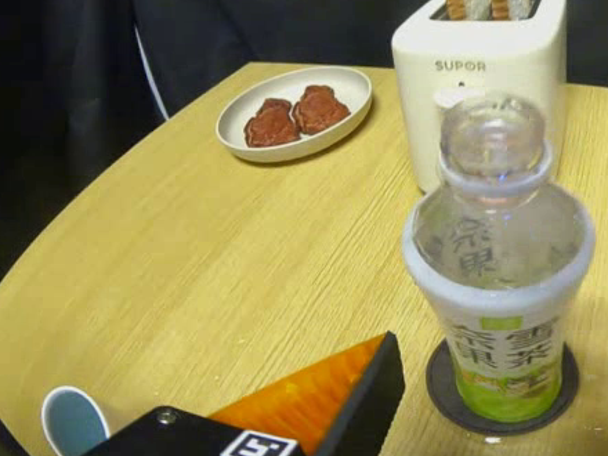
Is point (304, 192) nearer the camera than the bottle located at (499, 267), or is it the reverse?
bottle located at (499, 267)
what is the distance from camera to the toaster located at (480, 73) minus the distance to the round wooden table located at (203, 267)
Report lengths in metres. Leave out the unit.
-0.170
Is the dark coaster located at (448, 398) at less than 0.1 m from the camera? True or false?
False.
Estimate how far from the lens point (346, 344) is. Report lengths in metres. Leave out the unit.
0.309
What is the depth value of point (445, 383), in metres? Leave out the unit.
0.249
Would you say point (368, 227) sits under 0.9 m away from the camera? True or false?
True.
